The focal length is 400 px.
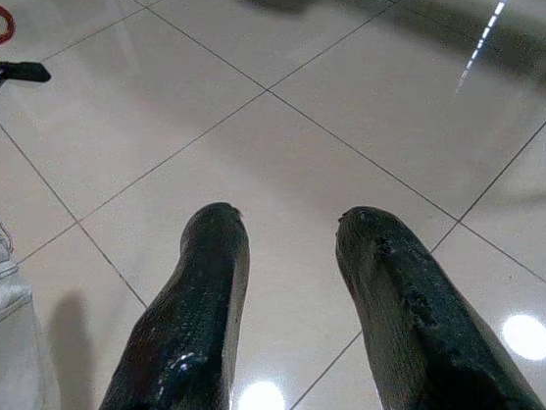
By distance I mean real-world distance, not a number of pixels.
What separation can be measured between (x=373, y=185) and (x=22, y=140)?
866mm

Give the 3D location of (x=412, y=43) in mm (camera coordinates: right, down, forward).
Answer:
(371, -431, 1053)

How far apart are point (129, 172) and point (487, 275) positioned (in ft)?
2.578

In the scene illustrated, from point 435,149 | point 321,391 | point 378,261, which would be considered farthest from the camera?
point 435,149

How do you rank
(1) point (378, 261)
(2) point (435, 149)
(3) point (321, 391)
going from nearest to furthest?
1. (1) point (378, 261)
2. (3) point (321, 391)
3. (2) point (435, 149)

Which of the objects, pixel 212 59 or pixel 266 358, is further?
pixel 212 59

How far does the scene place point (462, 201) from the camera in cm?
82.9

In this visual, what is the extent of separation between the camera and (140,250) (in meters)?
0.820

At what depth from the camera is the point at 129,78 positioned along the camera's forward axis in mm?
1066

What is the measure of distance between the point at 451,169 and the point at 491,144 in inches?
4.58

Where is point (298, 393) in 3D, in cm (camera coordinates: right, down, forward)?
(4.3, 31.8, 66.9)

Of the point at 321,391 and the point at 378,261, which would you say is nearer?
the point at 378,261

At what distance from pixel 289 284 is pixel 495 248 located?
0.408 metres

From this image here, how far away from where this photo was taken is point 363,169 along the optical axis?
2.894 feet

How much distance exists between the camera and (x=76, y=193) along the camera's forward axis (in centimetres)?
89.6

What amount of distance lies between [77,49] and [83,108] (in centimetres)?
24.3

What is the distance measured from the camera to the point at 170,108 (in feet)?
3.301

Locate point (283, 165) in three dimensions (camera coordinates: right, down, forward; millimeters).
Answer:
(24, -90, 900)

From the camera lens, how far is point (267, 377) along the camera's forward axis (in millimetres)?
684

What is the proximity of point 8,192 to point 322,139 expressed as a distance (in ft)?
2.434

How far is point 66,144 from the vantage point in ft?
3.171

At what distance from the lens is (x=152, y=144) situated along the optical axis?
0.951 meters

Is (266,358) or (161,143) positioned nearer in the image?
(266,358)
